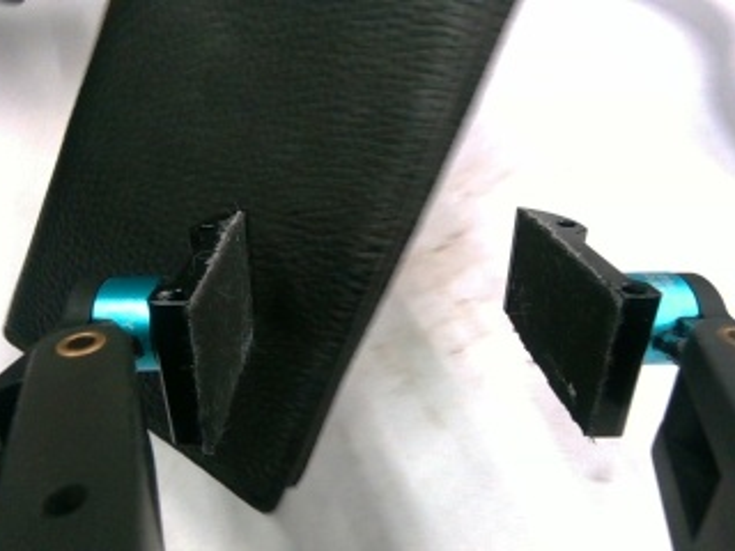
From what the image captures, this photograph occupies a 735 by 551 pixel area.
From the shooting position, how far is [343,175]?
114 millimetres

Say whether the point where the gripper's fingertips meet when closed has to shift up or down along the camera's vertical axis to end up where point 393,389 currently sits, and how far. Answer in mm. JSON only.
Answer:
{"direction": "down", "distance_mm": 25}

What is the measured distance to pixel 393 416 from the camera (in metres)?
0.133

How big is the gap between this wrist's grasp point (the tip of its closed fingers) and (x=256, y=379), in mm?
34

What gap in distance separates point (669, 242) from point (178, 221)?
15.3cm

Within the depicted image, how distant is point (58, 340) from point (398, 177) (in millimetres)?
74

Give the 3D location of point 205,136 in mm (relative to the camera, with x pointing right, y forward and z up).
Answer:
(-40, 122, 35)

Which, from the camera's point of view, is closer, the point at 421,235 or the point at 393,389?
the point at 393,389

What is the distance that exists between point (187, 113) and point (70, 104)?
12.2 centimetres

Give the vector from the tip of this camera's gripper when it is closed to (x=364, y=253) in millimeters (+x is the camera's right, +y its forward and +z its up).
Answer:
(-4, 2, 11)

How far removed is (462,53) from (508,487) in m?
0.103

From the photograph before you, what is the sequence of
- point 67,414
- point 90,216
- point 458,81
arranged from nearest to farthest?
point 67,414
point 458,81
point 90,216

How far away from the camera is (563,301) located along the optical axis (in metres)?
0.085

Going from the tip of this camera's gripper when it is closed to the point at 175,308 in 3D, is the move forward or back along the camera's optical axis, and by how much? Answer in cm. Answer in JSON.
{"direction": "back", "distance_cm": 4.4}

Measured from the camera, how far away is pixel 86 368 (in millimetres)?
62

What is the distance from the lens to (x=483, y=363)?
0.142 meters

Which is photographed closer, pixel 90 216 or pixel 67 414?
pixel 67 414

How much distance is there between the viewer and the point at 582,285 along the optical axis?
80mm

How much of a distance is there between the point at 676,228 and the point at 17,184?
23.5 cm

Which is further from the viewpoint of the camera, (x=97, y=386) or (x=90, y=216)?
(x=90, y=216)

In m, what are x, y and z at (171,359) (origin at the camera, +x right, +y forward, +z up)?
(-0.028, 0.071, -0.012)

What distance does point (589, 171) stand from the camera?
0.186 meters

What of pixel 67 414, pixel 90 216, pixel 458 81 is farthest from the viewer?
pixel 90 216

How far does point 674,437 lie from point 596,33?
22.4 centimetres

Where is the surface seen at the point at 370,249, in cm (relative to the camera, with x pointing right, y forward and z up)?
(0.1, 11.4, 0.6)

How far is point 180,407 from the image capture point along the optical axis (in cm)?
7.3

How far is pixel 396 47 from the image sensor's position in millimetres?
111
